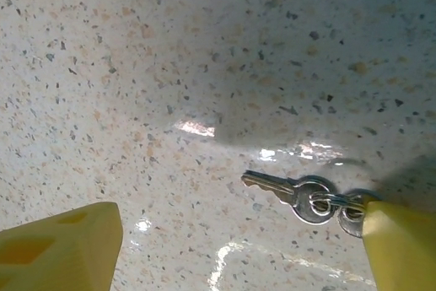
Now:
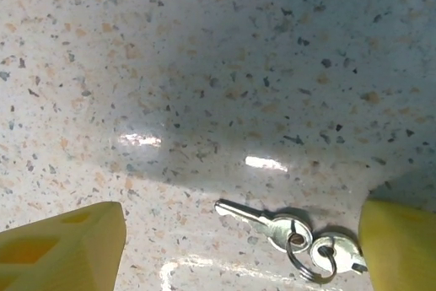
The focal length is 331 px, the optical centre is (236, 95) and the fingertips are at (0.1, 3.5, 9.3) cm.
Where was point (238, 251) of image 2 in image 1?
[245, 217]
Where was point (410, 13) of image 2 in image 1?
out of view
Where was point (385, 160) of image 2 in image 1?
[376, 130]
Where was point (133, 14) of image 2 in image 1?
out of view
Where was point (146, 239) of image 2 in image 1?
[166, 203]
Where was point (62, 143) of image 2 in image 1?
[96, 115]
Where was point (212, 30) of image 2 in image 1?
[211, 9]
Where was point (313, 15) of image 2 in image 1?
out of view
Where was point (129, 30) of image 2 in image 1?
[143, 13]
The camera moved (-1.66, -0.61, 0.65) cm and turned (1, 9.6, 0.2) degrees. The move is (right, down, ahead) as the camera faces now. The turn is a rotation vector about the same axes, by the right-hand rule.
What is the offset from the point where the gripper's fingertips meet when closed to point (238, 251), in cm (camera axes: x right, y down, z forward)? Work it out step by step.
Same point in image 1: (245, 217)
Lens distortion: small
Without the rotation = (245, 217) rotated by (-1, -9.6, -0.2) degrees = (190, 225)
Disparity in x = 190 - 238 = -48 px
Pixels from centre = 190 - 236 = -46 px
Depth = (focal length * move right - pixels from centre * move ahead) / disparity = (331 * (-1.66) - (-46) * 0.65) / (-48) = (-549.46 - (-29.9)) / (-48) = -519.56 / (-48) = 10.8 cm
Right of the camera = (x - centre x) * depth / focal length = (238 - 236) * 10.8 / 331 = 0.1 cm
Down from the camera = (y - centre y) * depth / focal length = (251 - 95) * 10.8 / 331 = 5.1 cm
From the fingertips = (right, down, depth) - fingertips = (0.1, 5.1, 10.8) - (0.1, 3.5, 9.3) = (0.0, 1.6, 1.5) cm
Would closing now pinch that exact spot? no
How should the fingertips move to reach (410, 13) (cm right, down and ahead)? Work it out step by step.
Same point in image 1: out of view, so can't triangulate
Estimated depth: about 7.3 cm
Right of the camera = (x - centre x) * depth / focal length = (410 - 236) * 7.3 / 331 = 3.8 cm
Down from the camera = (y - centre y) * depth / focal length = (13 - 95) * 7.3 / 331 = -1.8 cm
From the fingertips = (right, down, depth) - fingertips = (3.8, -1.8, 7.3) - (0.1, 3.5, 9.3) = (3.7, -5.3, -2.0) cm
Would closing now pinch that exact spot? no
